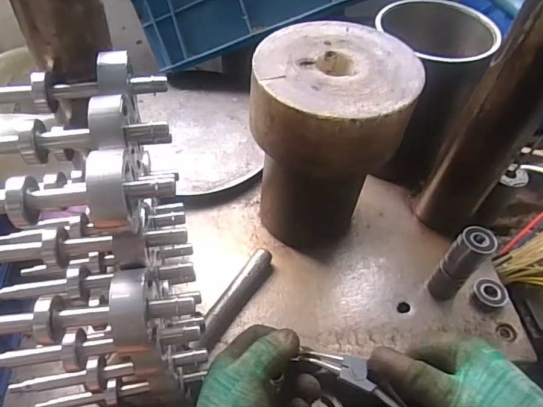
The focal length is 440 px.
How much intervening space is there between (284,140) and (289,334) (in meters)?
0.17

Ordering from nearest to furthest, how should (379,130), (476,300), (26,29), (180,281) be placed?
1. (26,29)
2. (379,130)
3. (180,281)
4. (476,300)

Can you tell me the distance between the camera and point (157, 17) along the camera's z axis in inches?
24.67

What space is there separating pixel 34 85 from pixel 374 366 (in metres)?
0.33

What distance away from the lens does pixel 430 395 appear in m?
0.32

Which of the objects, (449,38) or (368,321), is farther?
(449,38)

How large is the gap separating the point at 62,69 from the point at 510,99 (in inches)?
15.39

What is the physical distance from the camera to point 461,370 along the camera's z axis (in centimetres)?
32.7

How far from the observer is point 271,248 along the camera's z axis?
0.53 meters

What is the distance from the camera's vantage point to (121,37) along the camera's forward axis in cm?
92.5

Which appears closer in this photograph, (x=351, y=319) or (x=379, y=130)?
(x=379, y=130)

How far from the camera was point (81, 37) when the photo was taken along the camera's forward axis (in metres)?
0.31

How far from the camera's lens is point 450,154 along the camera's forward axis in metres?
0.51

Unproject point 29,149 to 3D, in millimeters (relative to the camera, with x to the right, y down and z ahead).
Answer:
(-163, -36, 274)

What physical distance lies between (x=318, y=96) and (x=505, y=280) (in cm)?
41.3

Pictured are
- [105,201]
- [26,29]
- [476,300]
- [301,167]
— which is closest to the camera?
[105,201]

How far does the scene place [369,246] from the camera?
0.54m

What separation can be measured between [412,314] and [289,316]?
135 millimetres

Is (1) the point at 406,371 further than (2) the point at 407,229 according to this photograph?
No

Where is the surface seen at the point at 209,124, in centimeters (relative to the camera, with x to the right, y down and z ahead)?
(-9.3, -11.6, 63.1)

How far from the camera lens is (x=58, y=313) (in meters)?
0.26

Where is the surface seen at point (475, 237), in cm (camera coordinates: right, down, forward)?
(19.6, 3.3, 45.3)

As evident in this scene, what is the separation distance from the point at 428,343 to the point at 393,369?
4.0 centimetres
